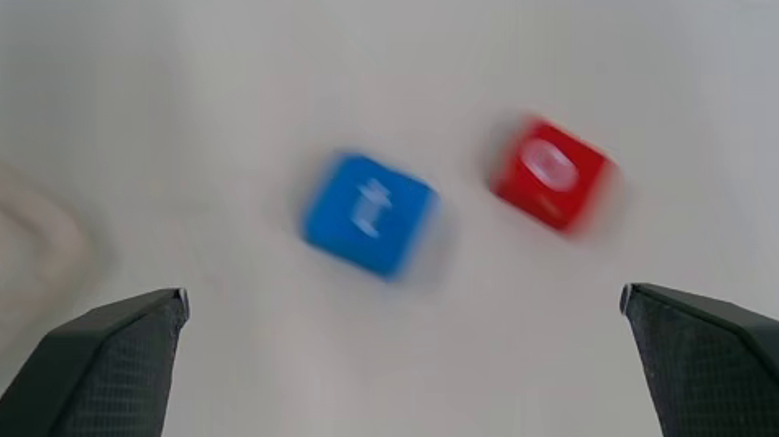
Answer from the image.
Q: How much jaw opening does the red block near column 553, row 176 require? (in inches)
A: ~1.3 inches
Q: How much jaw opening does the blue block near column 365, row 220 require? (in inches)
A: ~1.3 inches
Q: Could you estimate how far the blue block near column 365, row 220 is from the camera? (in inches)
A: ~7.5 inches
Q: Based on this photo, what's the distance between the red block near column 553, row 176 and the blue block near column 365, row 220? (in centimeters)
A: ~6.4 centimeters
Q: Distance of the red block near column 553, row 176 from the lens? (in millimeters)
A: ~206 millimeters
